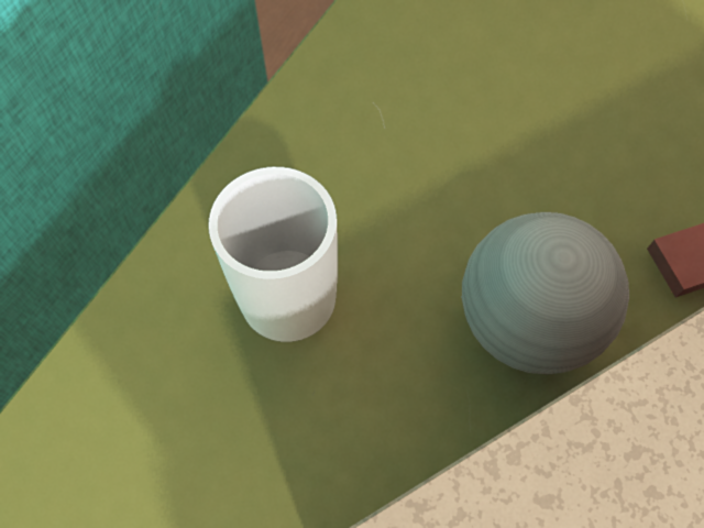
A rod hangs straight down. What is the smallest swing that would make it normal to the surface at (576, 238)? ~21 degrees
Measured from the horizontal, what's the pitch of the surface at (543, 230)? ~25 degrees
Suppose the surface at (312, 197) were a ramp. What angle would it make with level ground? ~89 degrees
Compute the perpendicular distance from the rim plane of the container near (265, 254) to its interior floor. ~2 in
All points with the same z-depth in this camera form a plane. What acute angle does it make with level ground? ~26 degrees
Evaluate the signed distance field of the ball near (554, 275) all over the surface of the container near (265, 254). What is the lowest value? ~2 in
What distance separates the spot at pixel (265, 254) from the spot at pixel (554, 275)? ~4 in
